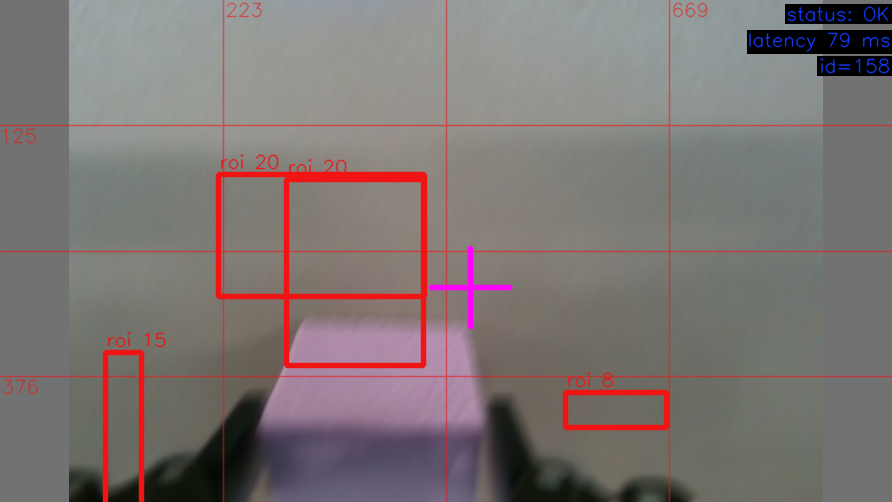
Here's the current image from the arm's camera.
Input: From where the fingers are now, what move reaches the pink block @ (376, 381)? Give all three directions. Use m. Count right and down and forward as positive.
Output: [0.001, -0.023, -0.014]
